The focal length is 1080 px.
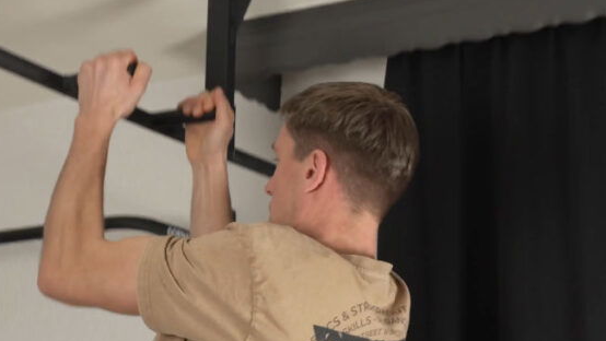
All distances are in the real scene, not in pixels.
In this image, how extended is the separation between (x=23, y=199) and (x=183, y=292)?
144 cm

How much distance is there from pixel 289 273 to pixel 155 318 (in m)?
0.19

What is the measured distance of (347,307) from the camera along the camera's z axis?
1.55 meters

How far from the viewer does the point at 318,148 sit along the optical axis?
1.65 meters

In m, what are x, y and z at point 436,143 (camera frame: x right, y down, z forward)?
(0.27, -0.05, 2.18)

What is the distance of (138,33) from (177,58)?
165 mm

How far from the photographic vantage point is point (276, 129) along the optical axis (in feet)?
8.13

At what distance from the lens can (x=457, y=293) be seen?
2065 mm

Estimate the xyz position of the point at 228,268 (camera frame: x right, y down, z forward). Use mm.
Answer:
(-101, 133, 1463)

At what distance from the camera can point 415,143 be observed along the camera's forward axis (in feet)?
5.62

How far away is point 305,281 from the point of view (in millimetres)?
1491

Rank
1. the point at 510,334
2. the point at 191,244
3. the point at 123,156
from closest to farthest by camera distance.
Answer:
the point at 191,244, the point at 510,334, the point at 123,156

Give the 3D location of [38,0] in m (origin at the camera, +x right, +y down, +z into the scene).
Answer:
(-0.53, -0.34, 2.18)

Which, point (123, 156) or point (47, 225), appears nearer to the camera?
point (47, 225)

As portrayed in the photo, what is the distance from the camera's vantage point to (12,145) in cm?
284

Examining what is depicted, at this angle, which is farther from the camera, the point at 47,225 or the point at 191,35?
the point at 191,35

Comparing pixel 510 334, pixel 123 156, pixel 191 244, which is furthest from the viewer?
pixel 123 156

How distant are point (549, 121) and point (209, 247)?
885 mm

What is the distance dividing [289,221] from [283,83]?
2.83ft

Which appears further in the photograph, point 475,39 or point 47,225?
point 475,39

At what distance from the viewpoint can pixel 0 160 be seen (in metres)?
2.84

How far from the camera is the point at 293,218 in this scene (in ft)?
5.44

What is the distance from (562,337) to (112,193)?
1.17m
